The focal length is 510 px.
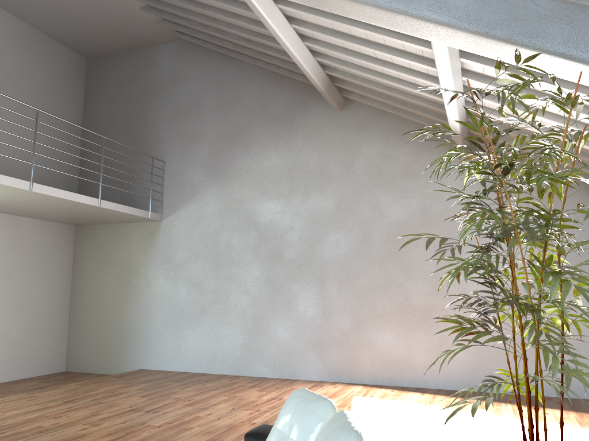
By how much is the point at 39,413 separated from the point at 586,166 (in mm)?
5529

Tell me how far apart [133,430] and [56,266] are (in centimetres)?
521

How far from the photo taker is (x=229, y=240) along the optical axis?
8309 mm

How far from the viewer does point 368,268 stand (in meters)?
7.45

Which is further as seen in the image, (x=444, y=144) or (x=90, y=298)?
(x=90, y=298)

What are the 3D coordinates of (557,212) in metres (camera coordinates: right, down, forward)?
(1.22, -0.04, 2.36)

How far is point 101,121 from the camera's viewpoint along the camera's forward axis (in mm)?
9605

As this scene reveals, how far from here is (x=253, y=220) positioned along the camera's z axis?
8.21 metres

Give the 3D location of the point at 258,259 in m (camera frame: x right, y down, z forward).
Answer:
(-0.57, 0.62, 8.08)

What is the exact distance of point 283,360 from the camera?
303 inches

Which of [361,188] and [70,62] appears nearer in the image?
[361,188]

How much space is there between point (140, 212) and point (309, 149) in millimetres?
2916

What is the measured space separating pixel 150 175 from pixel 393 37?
5.56 meters

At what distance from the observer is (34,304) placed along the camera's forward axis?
854cm

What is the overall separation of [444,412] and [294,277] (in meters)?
3.06

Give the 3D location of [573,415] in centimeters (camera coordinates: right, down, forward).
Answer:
(297, 208, 542)

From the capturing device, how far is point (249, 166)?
837cm

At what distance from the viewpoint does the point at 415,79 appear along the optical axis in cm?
562

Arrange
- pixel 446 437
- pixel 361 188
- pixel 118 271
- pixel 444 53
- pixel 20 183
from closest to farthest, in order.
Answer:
1. pixel 444 53
2. pixel 446 437
3. pixel 20 183
4. pixel 361 188
5. pixel 118 271

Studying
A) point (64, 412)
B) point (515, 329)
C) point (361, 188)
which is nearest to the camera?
point (515, 329)

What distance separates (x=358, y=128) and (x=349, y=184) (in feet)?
2.84

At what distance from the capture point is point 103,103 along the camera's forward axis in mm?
9644
